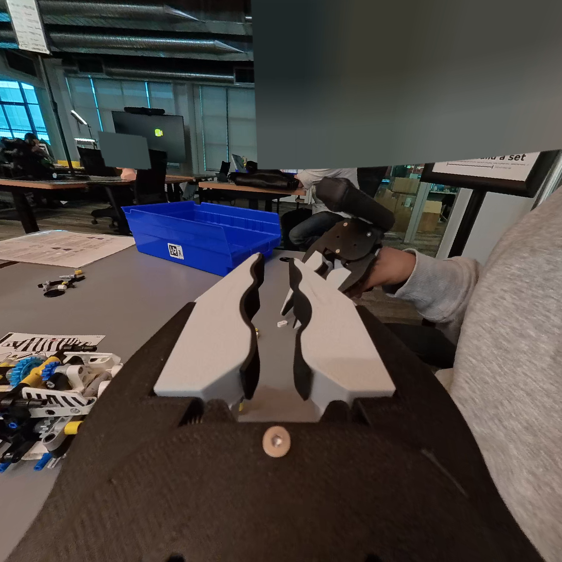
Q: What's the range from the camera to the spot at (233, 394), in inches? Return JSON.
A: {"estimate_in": 2.7}
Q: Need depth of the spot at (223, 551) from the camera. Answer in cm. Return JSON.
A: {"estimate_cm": 3.7}
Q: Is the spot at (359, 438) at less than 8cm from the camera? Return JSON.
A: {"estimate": true}
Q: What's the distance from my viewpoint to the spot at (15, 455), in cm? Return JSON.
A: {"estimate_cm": 15.3}
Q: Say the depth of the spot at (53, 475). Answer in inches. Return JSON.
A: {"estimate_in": 6.2}
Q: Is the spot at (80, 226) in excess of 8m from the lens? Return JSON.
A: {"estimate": false}
